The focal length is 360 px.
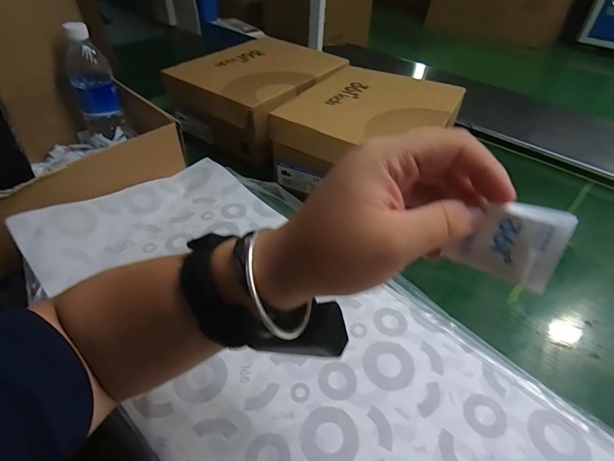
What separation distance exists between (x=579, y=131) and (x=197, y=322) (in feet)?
2.803

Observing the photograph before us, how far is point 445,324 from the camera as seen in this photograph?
15.42 inches

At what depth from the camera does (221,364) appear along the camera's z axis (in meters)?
0.345

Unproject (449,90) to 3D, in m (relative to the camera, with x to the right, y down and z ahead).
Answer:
(0.257, -0.253, 0.645)

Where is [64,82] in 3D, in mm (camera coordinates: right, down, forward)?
(-368, -225, 543)

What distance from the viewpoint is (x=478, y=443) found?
0.301 m

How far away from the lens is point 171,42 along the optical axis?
4.246 ft

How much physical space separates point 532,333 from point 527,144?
1.464 feet

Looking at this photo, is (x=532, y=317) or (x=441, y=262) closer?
(x=532, y=317)

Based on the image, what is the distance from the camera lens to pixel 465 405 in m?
0.322

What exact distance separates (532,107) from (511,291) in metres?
0.532

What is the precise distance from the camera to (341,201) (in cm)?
15.7

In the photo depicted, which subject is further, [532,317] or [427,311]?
[532,317]

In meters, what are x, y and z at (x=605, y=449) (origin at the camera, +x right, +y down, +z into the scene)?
(0.253, 0.185, 0.302)

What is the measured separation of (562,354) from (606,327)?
89 millimetres

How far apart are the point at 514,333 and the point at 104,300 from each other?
44.4 centimetres

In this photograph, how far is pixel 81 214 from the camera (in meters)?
0.430

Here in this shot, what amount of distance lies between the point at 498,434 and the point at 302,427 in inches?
6.61

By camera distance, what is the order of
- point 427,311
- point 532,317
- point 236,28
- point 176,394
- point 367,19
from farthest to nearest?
point 367,19
point 236,28
point 532,317
point 427,311
point 176,394

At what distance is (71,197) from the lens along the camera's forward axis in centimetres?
43.2

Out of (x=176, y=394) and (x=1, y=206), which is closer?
(x=176, y=394)

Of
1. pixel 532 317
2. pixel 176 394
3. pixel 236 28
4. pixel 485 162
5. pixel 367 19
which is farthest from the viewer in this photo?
pixel 367 19

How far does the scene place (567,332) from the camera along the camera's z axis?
1.443ft
